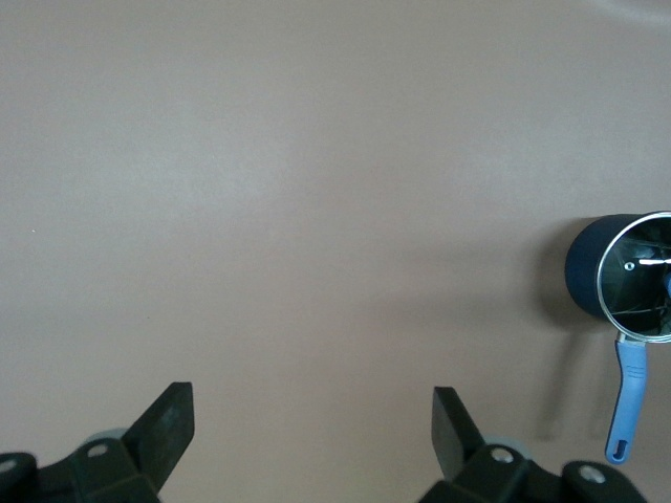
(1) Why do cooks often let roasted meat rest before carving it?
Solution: Resting helps the meat keep more of its juices when it is cut.
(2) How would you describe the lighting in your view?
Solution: Fairly dim, with soft shadows
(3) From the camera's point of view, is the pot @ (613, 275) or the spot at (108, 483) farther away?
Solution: the pot @ (613, 275)
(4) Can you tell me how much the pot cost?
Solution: No, I can't tell the pot's price from what I see.
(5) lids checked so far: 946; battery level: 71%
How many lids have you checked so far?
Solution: I have checked 946 lids so far.
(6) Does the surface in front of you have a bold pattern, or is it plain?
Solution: The surface is plain, with no bold pattern on it.
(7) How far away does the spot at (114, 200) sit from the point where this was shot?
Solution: 58.3 cm
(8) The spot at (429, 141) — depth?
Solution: 58.0 cm
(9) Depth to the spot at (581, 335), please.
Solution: 61.4 cm
